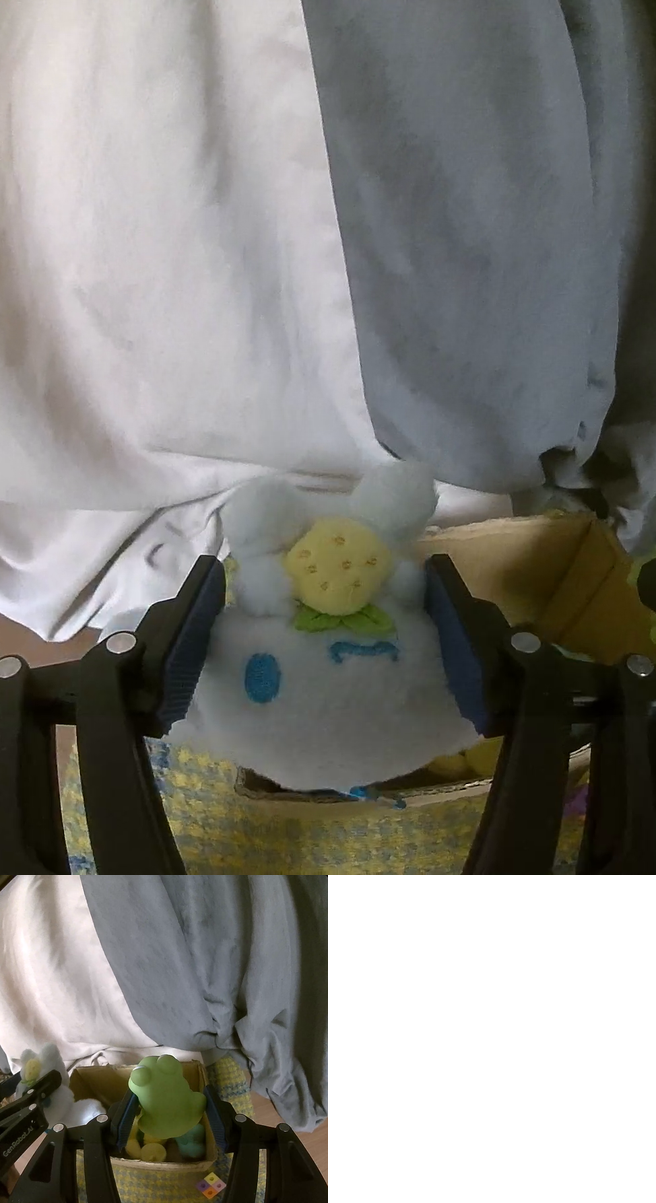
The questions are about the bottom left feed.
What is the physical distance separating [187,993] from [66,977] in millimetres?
236

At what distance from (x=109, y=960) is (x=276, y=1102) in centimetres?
48.2

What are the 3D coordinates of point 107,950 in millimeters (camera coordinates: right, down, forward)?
(-118, -184, 270)

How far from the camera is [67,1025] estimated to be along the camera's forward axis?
314mm

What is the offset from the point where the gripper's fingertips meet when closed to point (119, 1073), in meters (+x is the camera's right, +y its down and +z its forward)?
(-0.082, 0.015, 0.127)

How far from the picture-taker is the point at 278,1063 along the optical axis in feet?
0.899

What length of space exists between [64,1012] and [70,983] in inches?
2.62

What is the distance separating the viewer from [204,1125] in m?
0.211

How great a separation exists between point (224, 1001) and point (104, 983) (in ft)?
0.859

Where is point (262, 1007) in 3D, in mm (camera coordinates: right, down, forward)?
(145, -50, 196)

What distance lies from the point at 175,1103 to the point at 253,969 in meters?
0.200

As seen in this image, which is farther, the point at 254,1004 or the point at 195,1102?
the point at 254,1004

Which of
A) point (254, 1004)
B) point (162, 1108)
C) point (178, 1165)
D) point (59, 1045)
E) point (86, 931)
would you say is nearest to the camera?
point (162, 1108)

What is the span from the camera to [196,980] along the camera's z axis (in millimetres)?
237

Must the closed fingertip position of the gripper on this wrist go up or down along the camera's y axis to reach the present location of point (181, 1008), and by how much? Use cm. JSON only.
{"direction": "up", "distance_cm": 9.8}

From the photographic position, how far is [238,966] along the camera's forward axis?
0.898 feet

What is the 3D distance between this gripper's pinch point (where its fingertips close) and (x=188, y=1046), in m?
0.259

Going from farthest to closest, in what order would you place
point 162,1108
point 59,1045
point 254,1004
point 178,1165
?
1. point 59,1045
2. point 254,1004
3. point 178,1165
4. point 162,1108

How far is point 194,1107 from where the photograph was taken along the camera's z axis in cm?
9.5

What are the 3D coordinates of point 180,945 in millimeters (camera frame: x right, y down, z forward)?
(22, -136, 196)

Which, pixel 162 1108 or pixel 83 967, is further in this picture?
pixel 83 967

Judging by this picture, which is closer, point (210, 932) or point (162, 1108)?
point (162, 1108)

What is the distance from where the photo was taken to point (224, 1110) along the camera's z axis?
0.076 metres

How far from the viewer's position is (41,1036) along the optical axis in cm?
30.3

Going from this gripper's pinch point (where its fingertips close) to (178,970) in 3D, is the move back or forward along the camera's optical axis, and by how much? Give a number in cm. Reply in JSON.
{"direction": "forward", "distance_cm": 9.5}

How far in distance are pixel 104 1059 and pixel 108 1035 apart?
0.114 meters

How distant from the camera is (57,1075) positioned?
0.132m
